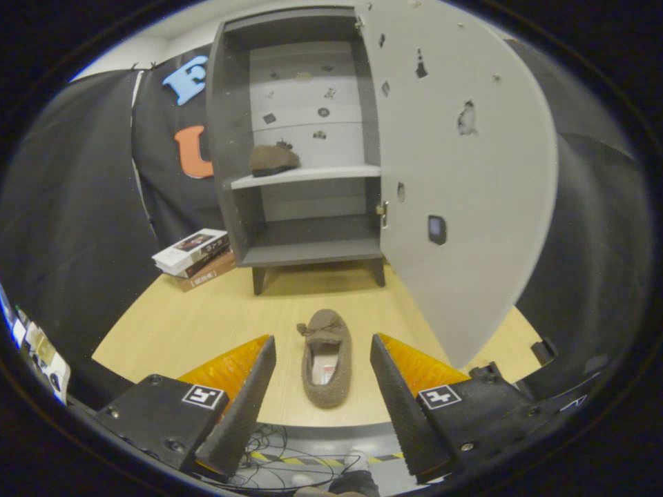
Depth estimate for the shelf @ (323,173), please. roughly 18.2 in
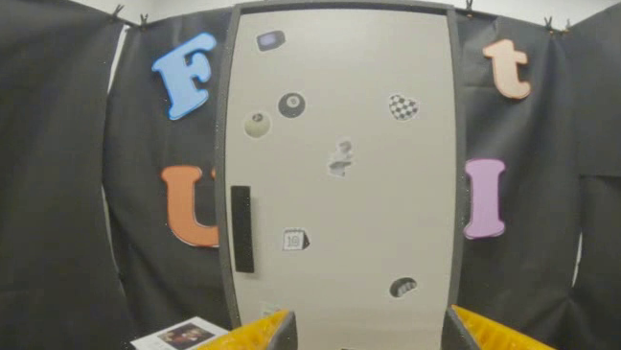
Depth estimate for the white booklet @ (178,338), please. roughly 25.9 in
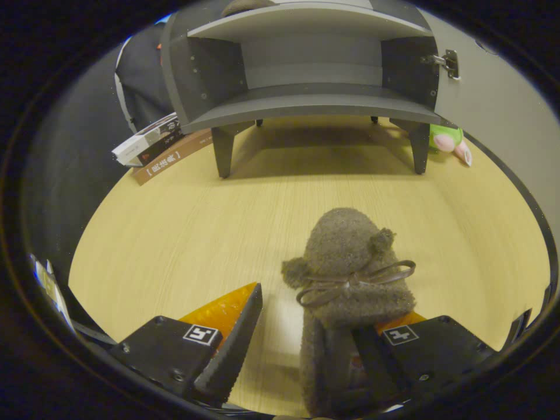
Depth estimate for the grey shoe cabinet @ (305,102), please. roughly 7.8 in
